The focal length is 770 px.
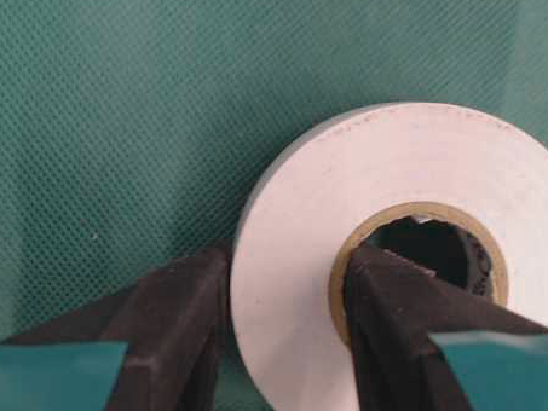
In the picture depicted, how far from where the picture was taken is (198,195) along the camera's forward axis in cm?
16.8

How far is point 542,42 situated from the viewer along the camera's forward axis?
0.574 ft

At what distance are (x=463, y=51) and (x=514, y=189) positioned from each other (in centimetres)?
4.0

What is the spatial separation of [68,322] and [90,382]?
27 mm

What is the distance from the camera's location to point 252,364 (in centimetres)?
14.7

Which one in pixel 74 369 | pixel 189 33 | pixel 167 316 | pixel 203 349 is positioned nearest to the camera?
pixel 74 369

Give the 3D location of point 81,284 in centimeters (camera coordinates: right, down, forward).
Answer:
(-4.2, 1.7, 16.6)

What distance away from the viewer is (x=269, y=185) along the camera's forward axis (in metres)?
0.143

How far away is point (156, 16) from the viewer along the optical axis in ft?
0.537

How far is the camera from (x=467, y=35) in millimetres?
173

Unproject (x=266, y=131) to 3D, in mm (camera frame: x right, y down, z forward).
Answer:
(-2, -16, 169)

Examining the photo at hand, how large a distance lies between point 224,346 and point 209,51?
6.5cm

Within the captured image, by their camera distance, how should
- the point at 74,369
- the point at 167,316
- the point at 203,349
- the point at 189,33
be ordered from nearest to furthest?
the point at 74,369, the point at 167,316, the point at 203,349, the point at 189,33

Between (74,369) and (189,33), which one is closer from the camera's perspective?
(74,369)

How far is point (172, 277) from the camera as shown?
0.432ft

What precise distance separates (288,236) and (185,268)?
0.020 metres

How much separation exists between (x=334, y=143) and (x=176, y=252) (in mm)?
47

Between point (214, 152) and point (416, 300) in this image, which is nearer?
point (416, 300)

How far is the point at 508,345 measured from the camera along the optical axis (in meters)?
0.092

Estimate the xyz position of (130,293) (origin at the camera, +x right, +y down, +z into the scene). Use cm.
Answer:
(-2.3, 1.4, 12.5)

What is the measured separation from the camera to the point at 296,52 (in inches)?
6.62

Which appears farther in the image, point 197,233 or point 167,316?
point 197,233
